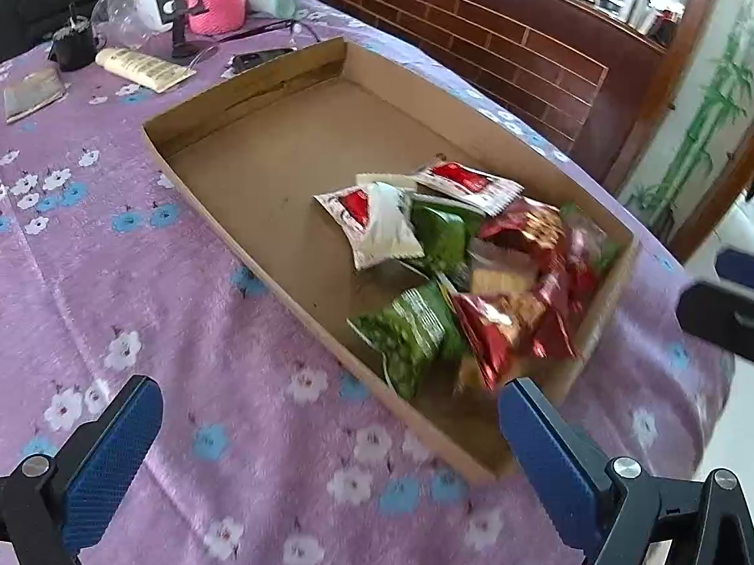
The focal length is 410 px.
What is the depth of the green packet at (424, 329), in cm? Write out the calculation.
Real span ≈ 4.2 cm
Opposite edges: (381, 358), (452, 311)
Apparent span = √((452 − 381)² + (358 − 311)²) = 85 px
Depth = focal length × real span / apparent span = 410 × 4.2 / 85 = 20.3 cm
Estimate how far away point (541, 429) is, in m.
0.08
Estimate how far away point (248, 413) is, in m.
0.19
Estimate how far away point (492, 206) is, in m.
0.24
